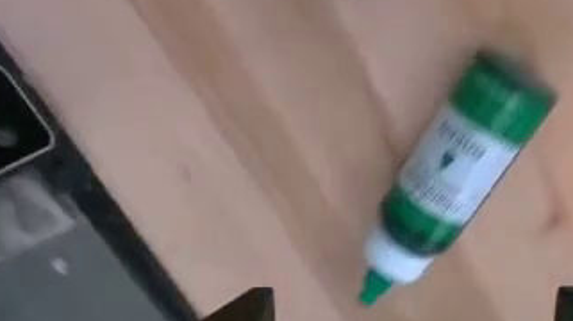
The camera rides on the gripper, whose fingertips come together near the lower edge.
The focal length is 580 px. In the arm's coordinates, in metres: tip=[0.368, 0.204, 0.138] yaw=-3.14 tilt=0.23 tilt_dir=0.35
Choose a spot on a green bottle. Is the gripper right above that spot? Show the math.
Green bottle: pixel (502, 100)
Going straight down, the gripper lands at: (469, 145)
Offset right in the picture: about 0.010 m
Offset up in the picture: about 0.017 m
Picture right, in the arm's axes = (cos(yaw), sin(yaw)) = (cos(-3.14), sin(-3.14)) = (-1.000, -0.002)
Picture up, in the arm's axes = (-sin(yaw), cos(yaw)) = (0.002, -1.000)
Move = offset right * picture right + offset up * picture up = 0.010 * (-1.000, -0.002) + 0.017 * (0.002, -1.000) = (-0.010, -0.017) m
New position = tip + move = (0.368, 0.204) + (-0.010, -0.017) = (0.358, 0.187) m
Length of the move = sqrt((-0.010)^2 + (-0.017)^2) = 0.01972 m
Lined up (within 0.02 m)? 0.01972 < 0.02, so yes
